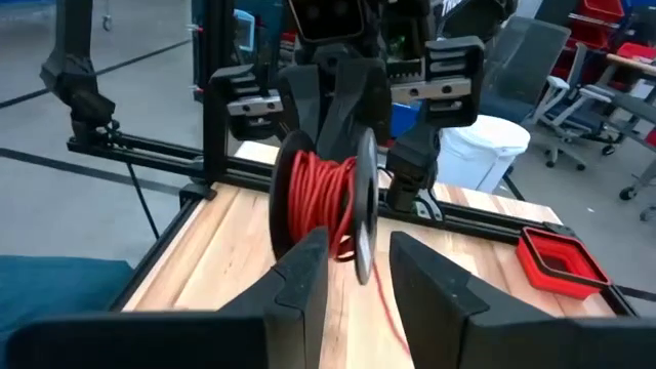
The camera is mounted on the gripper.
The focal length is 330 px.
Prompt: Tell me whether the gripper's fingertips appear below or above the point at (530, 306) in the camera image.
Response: above

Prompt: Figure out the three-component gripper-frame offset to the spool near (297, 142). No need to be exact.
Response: 3 centimeters left, then 2 centimeters up, then 5 centimeters forward

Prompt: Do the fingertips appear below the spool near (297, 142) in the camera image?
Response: yes

